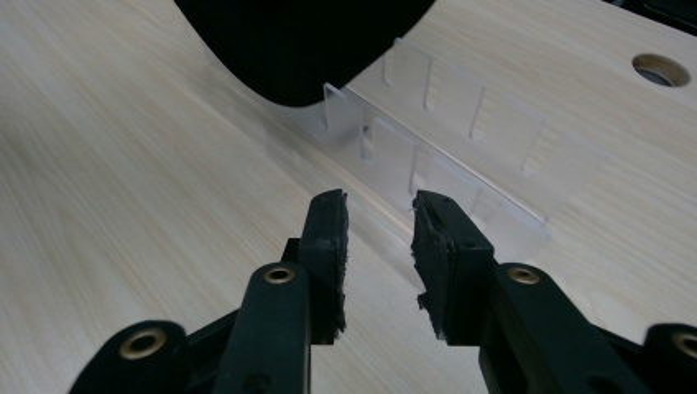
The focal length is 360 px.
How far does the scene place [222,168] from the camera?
256 millimetres

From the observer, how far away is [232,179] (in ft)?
0.82

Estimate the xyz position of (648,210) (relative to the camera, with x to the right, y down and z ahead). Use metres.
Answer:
(0.211, 0.010, 0.248)

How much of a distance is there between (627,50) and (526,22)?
100 millimetres

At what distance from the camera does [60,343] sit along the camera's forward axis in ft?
0.62

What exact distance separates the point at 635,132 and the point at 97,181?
1.360 feet

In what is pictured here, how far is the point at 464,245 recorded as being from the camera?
77mm

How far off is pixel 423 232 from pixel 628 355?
0.156 feet

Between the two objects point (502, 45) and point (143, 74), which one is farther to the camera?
point (502, 45)

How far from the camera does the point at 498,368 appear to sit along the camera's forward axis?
0.07m

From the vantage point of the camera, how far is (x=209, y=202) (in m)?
0.24

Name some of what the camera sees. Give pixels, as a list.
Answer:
- black cloth (303,40)
- clear tray (461,138)

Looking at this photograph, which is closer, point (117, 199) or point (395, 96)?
point (117, 199)

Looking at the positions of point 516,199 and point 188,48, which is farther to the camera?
point 188,48

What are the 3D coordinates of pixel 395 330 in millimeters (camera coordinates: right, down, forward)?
(27, 75, 200)

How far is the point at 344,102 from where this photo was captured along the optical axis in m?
0.21

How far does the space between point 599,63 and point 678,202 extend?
159 mm

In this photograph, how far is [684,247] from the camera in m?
0.23
